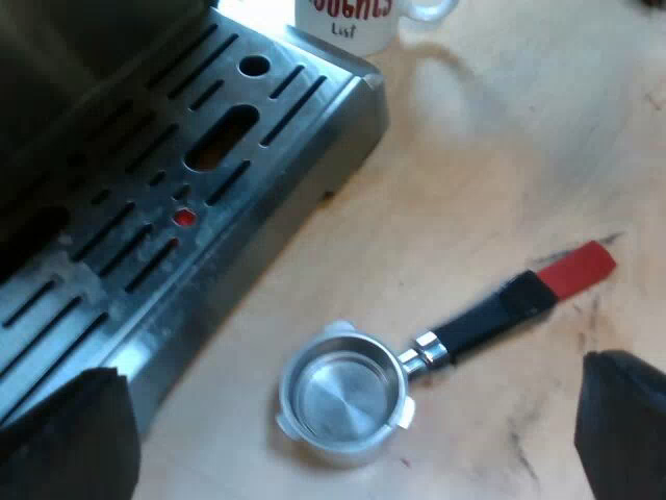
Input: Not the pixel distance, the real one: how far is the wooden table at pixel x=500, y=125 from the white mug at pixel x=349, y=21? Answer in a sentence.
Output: The wooden table at pixel x=500, y=125 and the white mug at pixel x=349, y=21 sit about 12.9 centimeters from each other.
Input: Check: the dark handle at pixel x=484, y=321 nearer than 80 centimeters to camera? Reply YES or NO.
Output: YES
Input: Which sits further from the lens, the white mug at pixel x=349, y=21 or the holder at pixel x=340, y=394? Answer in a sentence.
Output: Between the holder at pixel x=340, y=394 and the white mug at pixel x=349, y=21, the more distant from the lens is the white mug.
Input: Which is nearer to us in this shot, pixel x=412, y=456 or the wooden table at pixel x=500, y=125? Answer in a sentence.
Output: Depth-wise, of pixel x=412, y=456 and the wooden table at pixel x=500, y=125, the nearer is pixel x=412, y=456.
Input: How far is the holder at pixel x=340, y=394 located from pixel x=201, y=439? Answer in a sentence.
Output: The holder at pixel x=340, y=394 and pixel x=201, y=439 are 7.3 centimeters apart.
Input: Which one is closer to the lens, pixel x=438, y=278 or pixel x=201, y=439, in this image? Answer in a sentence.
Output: Checking pixel x=438, y=278 against pixel x=201, y=439, the one with less depth is pixel x=201, y=439.
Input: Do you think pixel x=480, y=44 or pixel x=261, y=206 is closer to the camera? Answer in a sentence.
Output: For pixel x=480, y=44 versus pixel x=261, y=206, closer to the camera is pixel x=261, y=206.
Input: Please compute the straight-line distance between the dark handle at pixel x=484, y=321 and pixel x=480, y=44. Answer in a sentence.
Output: Measured point to point, the dark handle at pixel x=484, y=321 and pixel x=480, y=44 are 25.6 centimeters apart.
